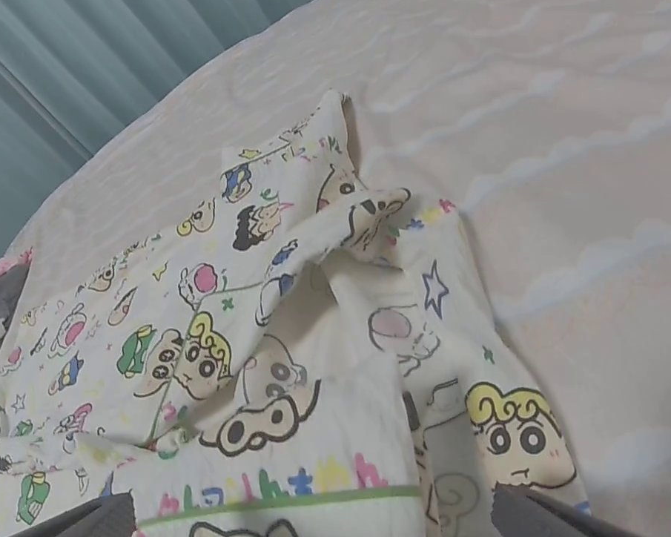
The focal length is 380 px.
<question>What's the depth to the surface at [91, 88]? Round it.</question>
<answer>Approx. 133 centimeters.</answer>
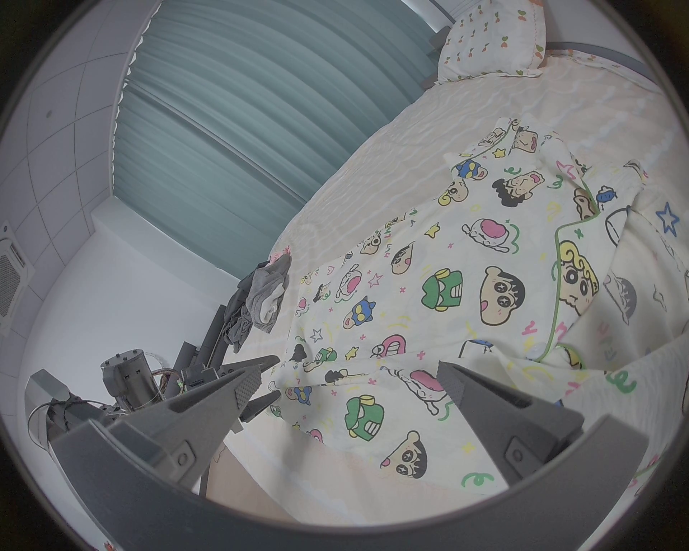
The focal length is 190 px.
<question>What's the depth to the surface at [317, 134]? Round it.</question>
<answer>Approx. 118 centimeters.</answer>
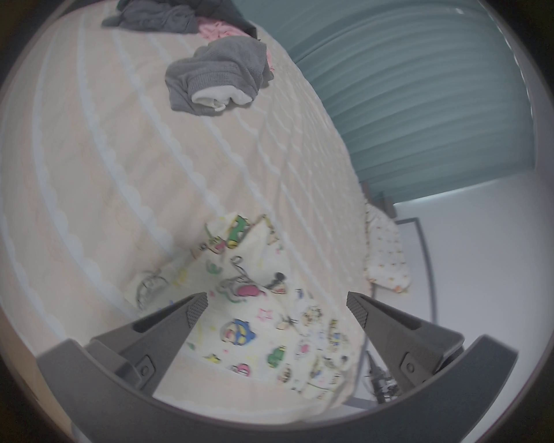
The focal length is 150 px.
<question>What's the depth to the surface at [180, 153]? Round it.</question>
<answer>Approx. 16 centimeters.</answer>
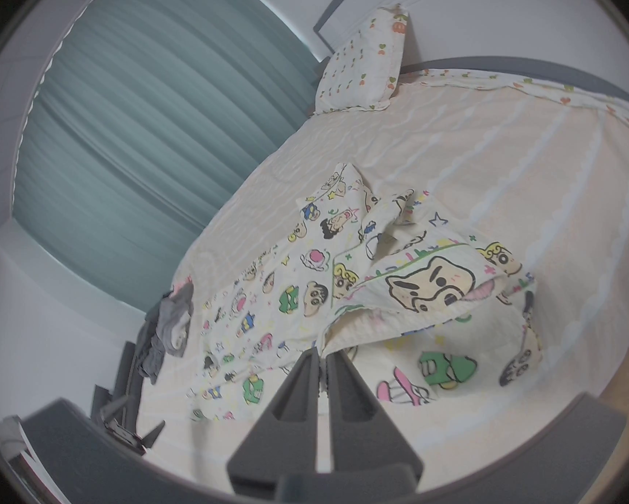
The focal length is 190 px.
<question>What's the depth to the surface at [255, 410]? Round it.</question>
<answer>Approx. 21 centimeters.</answer>
